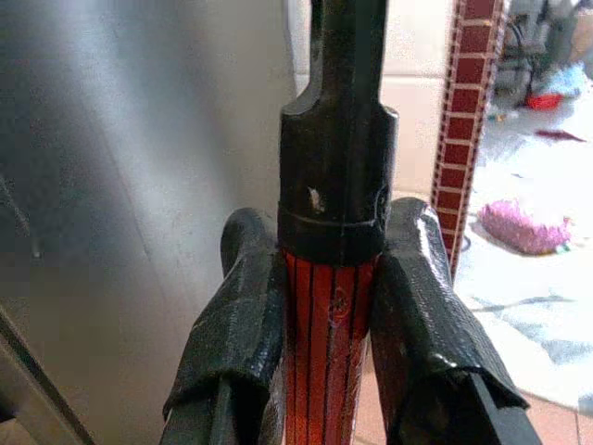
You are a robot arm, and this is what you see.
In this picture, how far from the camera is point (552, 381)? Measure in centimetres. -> Approximately 92.8 centimetres
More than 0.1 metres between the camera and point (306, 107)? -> No
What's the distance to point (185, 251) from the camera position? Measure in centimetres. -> Approximately 53.5 centimetres
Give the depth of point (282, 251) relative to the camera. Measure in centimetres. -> Approximately 7.8 centimetres
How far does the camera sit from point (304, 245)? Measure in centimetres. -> Approximately 7.2 centimetres
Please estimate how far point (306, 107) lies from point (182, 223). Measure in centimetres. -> Approximately 48.3 centimetres
